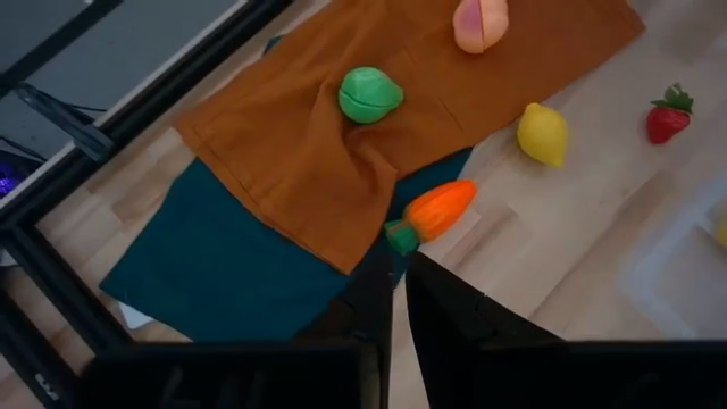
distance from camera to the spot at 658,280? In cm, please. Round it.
34
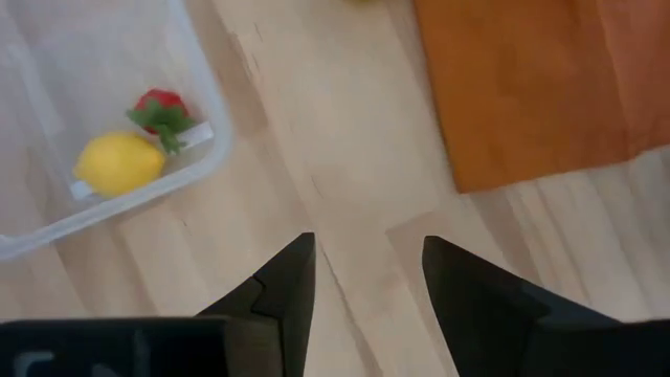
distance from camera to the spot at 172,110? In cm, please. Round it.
22
